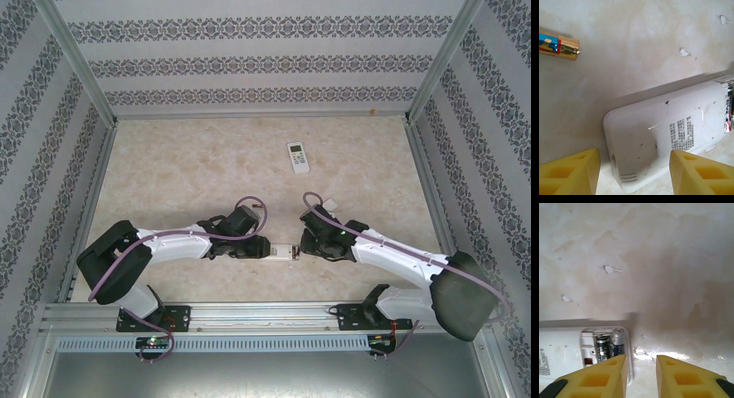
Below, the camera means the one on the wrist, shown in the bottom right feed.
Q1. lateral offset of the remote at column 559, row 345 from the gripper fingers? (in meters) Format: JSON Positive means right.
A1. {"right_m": -0.069}

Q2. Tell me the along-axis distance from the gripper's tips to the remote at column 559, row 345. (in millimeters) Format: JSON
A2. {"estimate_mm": 36}

